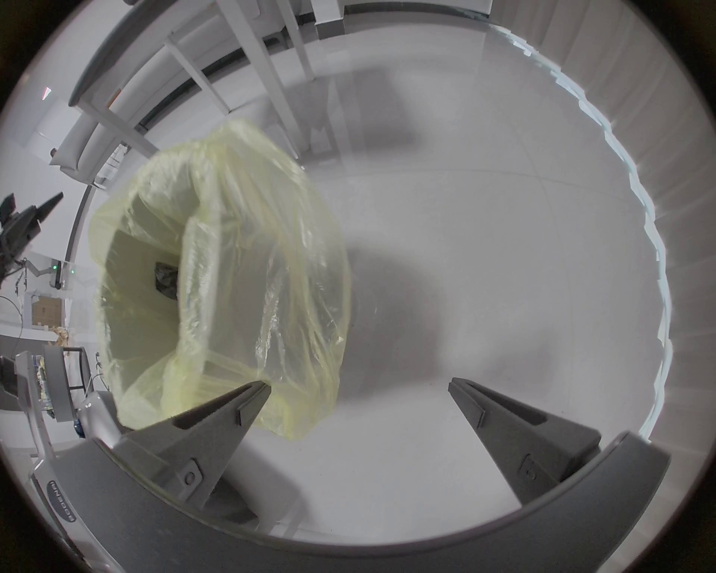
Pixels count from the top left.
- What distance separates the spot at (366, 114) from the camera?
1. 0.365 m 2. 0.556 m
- 1. 0.365 m
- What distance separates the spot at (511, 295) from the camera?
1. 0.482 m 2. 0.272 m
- 2. 0.272 m
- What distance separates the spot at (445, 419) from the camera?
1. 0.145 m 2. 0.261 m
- 2. 0.261 m
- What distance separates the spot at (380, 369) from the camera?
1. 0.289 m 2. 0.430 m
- 1. 0.289 m
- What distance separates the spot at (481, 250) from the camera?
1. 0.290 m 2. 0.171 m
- 1. 0.290 m
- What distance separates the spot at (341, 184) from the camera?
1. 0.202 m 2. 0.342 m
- 2. 0.342 m
